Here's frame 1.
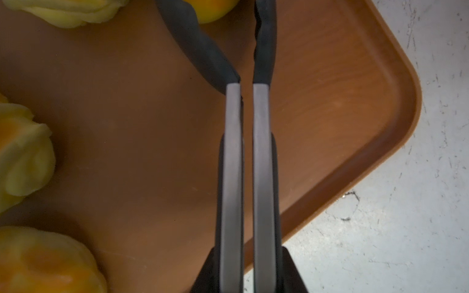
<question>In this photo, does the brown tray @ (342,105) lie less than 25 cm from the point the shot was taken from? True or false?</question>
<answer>True</answer>
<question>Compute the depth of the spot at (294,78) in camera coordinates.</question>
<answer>The estimated depth of the spot at (294,78) from the camera is 13.4 cm.</answer>
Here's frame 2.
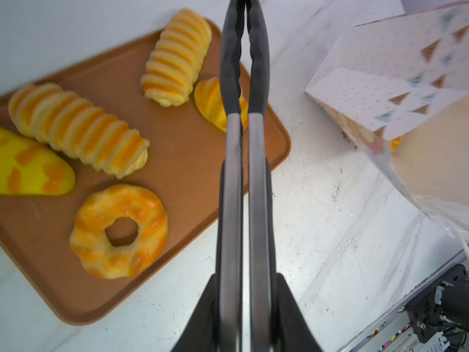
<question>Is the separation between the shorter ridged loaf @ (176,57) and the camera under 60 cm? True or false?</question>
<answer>True</answer>
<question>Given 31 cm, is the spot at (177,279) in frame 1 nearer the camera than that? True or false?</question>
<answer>True</answer>
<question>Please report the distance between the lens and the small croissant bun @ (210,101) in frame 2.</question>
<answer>The small croissant bun @ (210,101) in frame 2 has a depth from the camera of 28.8 cm.</answer>
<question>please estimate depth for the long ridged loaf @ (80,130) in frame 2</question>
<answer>The camera is separated from the long ridged loaf @ (80,130) in frame 2 by 24.0 cm.</answer>
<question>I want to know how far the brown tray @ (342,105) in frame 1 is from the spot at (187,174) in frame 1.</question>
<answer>As the crow flies, the brown tray @ (342,105) in frame 1 to the spot at (187,174) in frame 1 is 11.3 cm.</answer>
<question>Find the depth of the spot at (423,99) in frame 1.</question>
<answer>In camera coordinates, the spot at (423,99) in frame 1 has a depth of 13.4 cm.</answer>
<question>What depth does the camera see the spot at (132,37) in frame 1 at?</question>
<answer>From the lens, the spot at (132,37) in frame 1 is about 13.6 cm away.</answer>
